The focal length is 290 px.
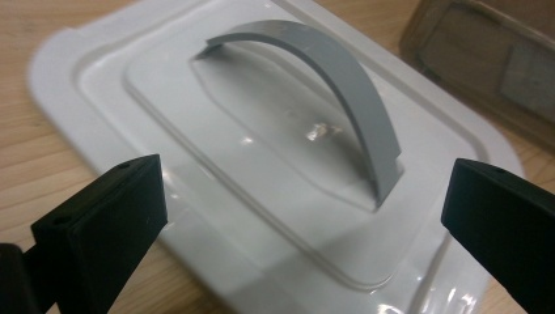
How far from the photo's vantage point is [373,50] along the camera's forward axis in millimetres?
188

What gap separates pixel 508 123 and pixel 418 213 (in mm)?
100

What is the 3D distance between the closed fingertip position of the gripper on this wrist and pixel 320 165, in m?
0.040

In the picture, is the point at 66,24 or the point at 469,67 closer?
the point at 66,24

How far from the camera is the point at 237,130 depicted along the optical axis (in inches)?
6.06

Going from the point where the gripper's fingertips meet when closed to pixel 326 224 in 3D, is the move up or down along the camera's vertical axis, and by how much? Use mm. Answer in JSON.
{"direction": "down", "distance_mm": 25}

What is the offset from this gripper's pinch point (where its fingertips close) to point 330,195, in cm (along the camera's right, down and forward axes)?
(1.7, 1.2, 3.1)

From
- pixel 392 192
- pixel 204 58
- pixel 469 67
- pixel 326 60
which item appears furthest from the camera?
pixel 469 67

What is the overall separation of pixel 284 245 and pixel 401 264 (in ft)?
0.180

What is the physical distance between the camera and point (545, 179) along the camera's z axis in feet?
0.550

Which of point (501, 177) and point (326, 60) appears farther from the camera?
point (326, 60)

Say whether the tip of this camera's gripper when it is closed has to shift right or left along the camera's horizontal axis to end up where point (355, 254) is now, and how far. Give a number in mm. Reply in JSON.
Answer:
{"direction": "right", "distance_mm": 27}

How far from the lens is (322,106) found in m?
0.169

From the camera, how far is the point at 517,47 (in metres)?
0.219

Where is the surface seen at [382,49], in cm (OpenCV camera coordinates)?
(7.1, -7.3, 19.1)

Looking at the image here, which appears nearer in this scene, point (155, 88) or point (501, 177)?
point (501, 177)

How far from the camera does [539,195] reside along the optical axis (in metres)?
0.061

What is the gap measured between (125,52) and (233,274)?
0.456ft

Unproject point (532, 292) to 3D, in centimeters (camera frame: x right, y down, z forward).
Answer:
(5.4, 2.9, 6.0)

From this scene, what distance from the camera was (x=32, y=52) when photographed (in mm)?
156

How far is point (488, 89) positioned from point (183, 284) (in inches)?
8.73

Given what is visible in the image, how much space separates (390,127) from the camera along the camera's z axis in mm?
132

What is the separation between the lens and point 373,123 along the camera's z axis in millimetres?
124

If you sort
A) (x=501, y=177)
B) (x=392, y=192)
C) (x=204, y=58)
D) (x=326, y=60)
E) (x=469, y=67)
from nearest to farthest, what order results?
(x=501, y=177)
(x=326, y=60)
(x=392, y=192)
(x=204, y=58)
(x=469, y=67)

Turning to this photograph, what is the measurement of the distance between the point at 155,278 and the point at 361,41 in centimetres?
18.3

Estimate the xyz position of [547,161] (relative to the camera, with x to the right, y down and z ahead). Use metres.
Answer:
(0.166, 0.003, 0.173)

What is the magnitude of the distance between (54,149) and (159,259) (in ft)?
0.245
